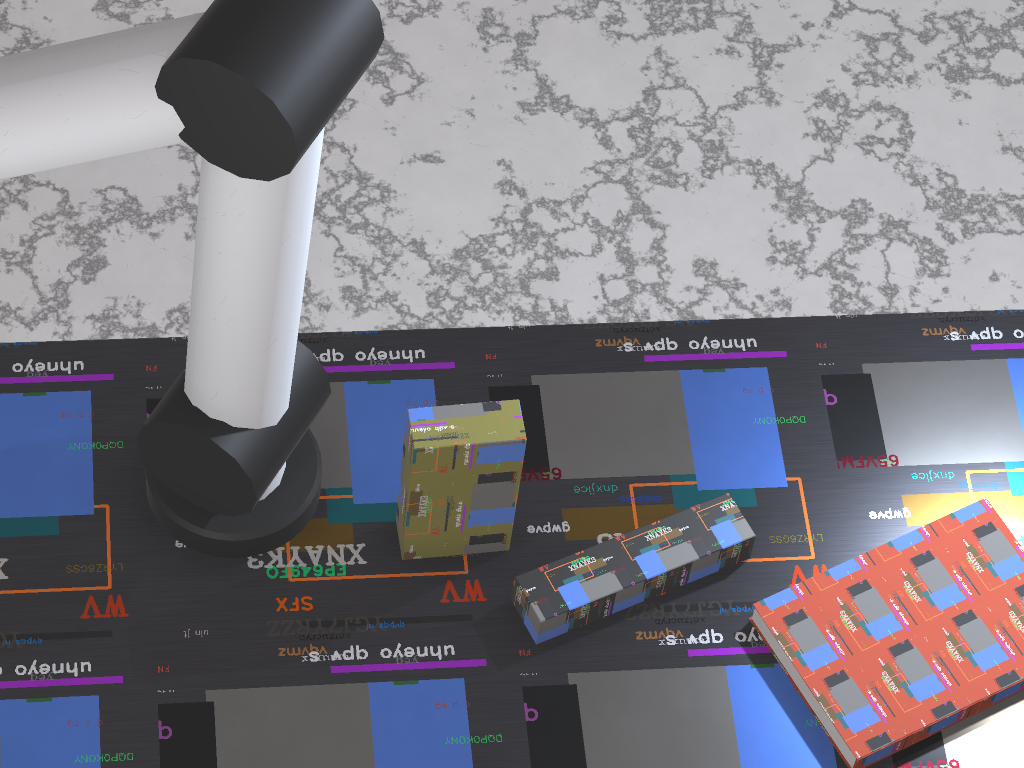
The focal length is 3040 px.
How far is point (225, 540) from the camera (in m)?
2.453
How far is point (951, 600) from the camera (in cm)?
248.6
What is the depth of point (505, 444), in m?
2.368
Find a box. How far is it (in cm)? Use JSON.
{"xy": [460, 478], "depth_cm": 240.0}
